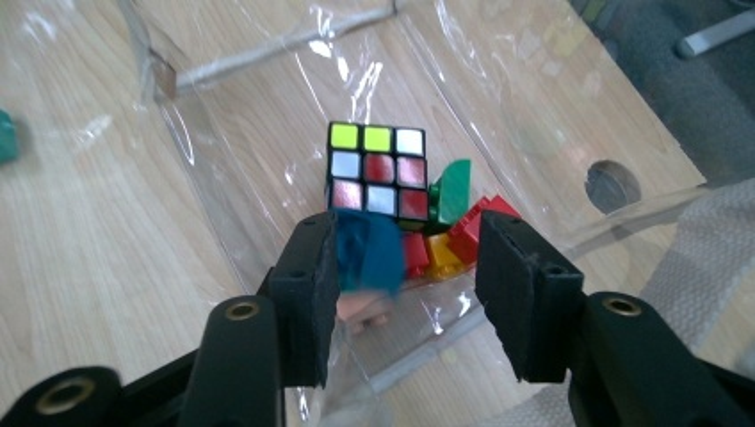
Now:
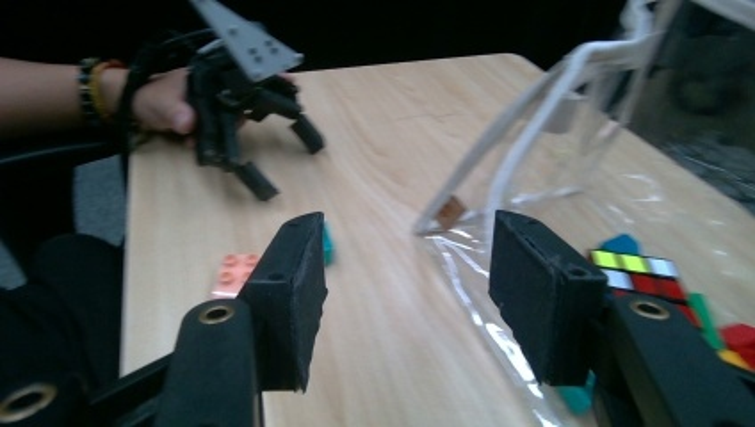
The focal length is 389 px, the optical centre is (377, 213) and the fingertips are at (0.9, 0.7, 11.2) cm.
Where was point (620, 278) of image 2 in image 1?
[350, 162]
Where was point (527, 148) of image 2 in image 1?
out of view
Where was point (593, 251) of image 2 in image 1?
[334, 125]
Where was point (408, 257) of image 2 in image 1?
[138, 135]
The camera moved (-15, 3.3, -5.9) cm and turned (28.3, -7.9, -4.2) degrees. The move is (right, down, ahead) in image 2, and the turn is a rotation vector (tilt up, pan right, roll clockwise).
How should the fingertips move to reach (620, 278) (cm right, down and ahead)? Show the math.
Same point in image 1: (350, 162)
Lens distortion: small
Corrected for the turn = (350, 162) rotated by (-28.3, 7.9, 4.2) degrees = (401, 361)
Disparity in x = 401 − 620 = -219 px
Pixels from centre = 401 − 377 = 24 px
Depth = (focal length × move right − pixels from centre × move ahead) ÷ disparity = (389 × (-15) − 24 × (-5.9)) ÷ (-219) = (-5835 − (-141.6)) ÷ (-219) = -5693.4 ÷ (-219) = 26.0 cm
Right of the camera ≈ 16.4 cm
Down from the camera ≈ 4.4 cm
Offset = (right, down, depth) − fingertips = (16.4, 4.4, 26.0) − (0.9, 0.7, 11.2) = (15.5, 3.7, 14.8) cm
Between the fingers? no
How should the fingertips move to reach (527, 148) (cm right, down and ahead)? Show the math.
Same point in image 1: out of view, so can't triangulate
Estimated depth ≈ 15.1 cm
Right of the camera = (x − centre x) × depth ÷ focal length = (527 − 377) × 15.1 ÷ 389 = 5.8 cm
Down from the camera = (y − centre y) × depth ÷ focal length = (148 − 213) × 15.1 ÷ 389 = -2.5 cm
Offset = (right, down, depth) − fingertips = (5.8, -2.5, 15.1) − (0.9, 0.7, 11.2) = (4.9, -3.2, 3.9) cm
Between the fingers? no
